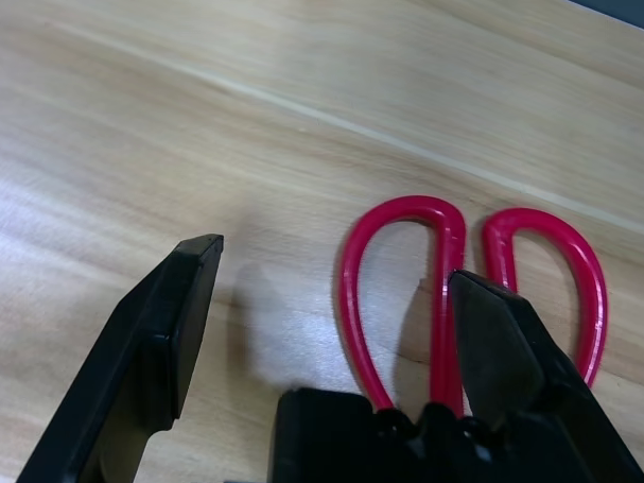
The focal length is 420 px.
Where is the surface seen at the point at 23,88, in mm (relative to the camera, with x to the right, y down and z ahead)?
(-109, -56, 150)

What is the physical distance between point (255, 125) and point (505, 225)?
0.094 meters

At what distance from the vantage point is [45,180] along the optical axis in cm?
14.1

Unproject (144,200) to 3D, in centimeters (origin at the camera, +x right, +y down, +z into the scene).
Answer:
(-6.0, -1.4, 14.1)

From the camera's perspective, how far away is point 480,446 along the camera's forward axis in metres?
0.062

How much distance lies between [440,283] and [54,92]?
15.2cm

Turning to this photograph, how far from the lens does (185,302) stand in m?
0.084

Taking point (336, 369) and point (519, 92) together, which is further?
point (519, 92)

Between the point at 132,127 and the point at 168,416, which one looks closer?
the point at 168,416

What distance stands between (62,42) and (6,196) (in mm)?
64

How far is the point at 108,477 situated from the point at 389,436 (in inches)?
1.69

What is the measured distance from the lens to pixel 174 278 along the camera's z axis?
9.0 centimetres

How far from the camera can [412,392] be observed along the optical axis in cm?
12.9

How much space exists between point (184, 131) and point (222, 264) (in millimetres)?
52

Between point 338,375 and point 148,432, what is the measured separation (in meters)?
0.062

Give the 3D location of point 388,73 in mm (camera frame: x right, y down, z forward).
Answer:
(26, -65, 163)

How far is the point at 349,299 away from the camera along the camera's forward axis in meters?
0.132

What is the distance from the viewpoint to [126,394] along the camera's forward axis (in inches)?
2.69

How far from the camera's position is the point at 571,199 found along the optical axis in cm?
15.3

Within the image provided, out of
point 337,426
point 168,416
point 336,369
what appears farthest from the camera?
point 336,369

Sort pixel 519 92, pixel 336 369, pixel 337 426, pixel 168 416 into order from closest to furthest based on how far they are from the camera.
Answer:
pixel 337 426, pixel 168 416, pixel 336 369, pixel 519 92

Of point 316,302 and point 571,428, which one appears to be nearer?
point 571,428

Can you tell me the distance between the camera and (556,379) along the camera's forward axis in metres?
0.073
